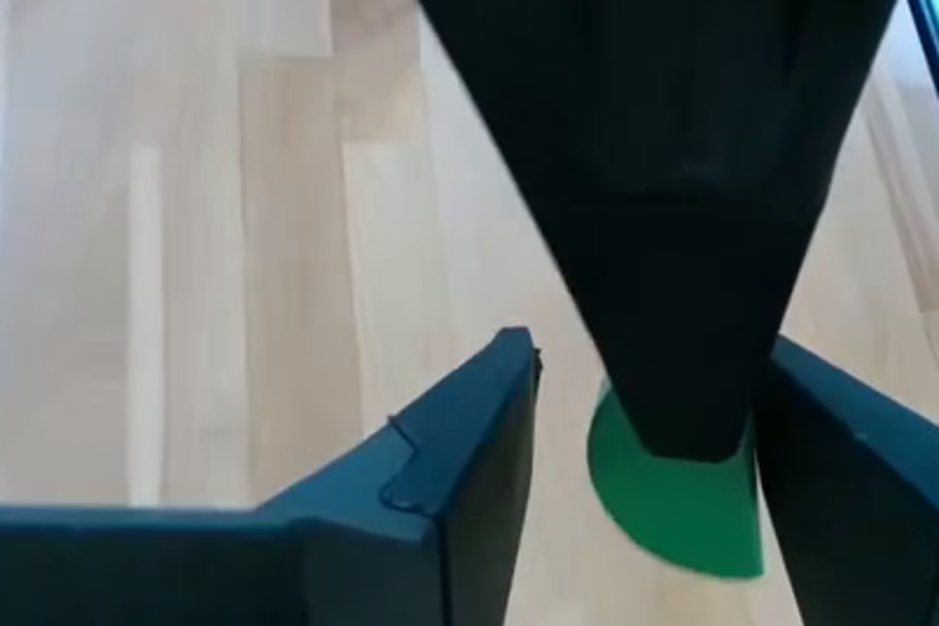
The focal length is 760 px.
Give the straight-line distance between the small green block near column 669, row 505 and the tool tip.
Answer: 0.7 inches
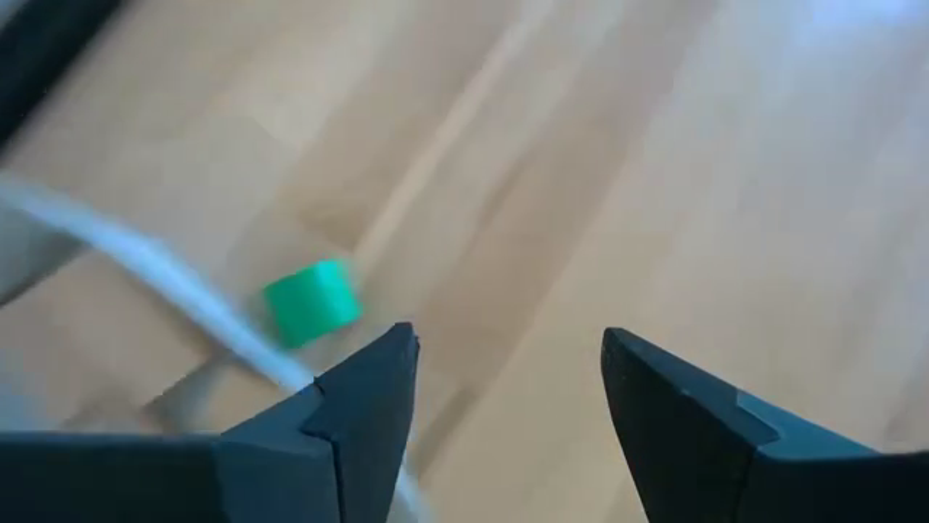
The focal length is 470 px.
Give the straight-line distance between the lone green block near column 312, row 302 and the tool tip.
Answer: 5.2 inches
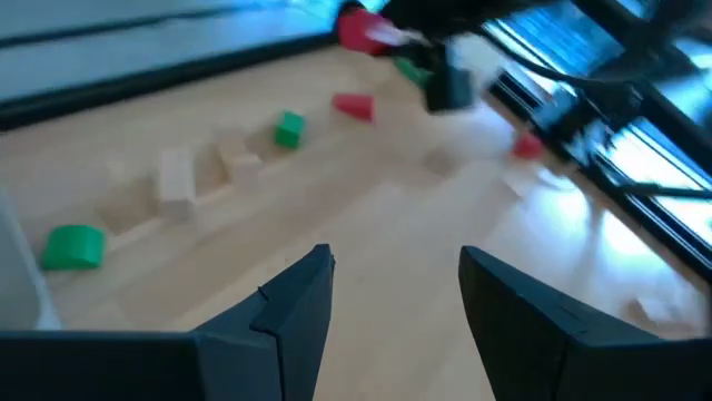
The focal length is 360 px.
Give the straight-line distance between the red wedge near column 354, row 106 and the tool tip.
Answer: 17.3 inches
